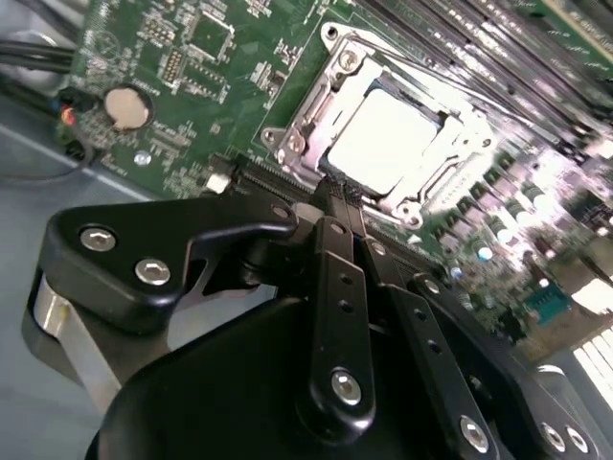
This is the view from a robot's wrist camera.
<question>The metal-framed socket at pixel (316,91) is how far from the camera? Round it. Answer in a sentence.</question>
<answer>From where the picture was taken, the metal-framed socket at pixel (316,91) is about 18 centimeters away.</answer>
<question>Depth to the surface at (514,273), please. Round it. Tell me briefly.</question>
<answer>The depth at the surface at (514,273) is 24 centimeters.</answer>
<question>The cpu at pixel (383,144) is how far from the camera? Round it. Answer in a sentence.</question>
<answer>From where the picture was taken, the cpu at pixel (383,144) is about 18 centimeters away.</answer>
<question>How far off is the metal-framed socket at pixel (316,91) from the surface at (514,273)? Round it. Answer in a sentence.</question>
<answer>The estimated distance from the metal-framed socket at pixel (316,91) to the surface at (514,273) is 17 centimeters.</answer>
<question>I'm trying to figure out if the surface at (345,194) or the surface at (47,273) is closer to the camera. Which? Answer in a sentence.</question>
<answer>Between the surface at (47,273) and the surface at (345,194), the nearer to the camera turns out to be the surface at (47,273).</answer>
